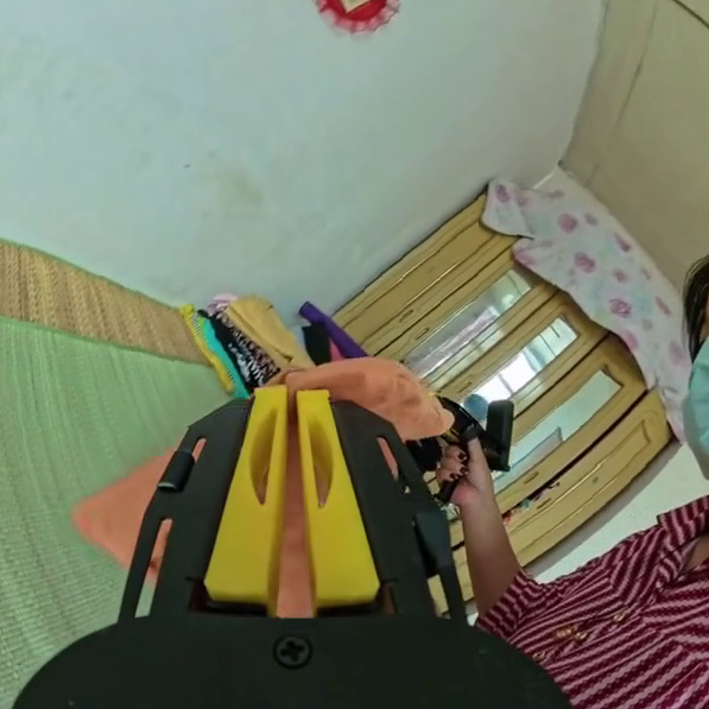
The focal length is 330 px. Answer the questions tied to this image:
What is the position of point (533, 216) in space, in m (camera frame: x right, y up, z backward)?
(0.994, 0.761, -1.652)

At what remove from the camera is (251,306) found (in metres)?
0.941

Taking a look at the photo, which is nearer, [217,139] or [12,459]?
[12,459]

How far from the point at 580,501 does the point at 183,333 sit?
1.855m

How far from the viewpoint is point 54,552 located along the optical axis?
21.9 cm

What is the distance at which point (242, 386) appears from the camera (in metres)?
0.889

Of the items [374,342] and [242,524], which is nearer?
[242,524]

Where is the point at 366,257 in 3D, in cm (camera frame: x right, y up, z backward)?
(6.3, 44.9, -153.3)

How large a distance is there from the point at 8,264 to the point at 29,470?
0.426 m

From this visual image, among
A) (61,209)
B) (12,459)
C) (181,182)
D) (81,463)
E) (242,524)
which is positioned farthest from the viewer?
(181,182)

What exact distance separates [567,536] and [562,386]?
750 millimetres

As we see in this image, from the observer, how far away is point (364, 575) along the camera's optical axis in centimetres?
6.1

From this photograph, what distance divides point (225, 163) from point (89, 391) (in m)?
0.589

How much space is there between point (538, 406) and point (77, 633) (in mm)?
1772

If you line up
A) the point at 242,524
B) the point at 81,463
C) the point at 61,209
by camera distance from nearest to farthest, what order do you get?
1. the point at 242,524
2. the point at 81,463
3. the point at 61,209

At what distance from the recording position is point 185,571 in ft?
0.175

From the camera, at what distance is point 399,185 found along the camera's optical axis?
1227 millimetres

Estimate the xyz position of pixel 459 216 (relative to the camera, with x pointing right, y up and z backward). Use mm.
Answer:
(589, 758, -1757)

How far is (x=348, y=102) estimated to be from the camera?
0.763m

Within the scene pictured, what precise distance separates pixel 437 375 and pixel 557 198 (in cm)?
126.1

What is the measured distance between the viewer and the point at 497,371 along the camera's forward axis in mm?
1575

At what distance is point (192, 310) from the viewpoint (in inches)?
38.66

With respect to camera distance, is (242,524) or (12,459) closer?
(242,524)
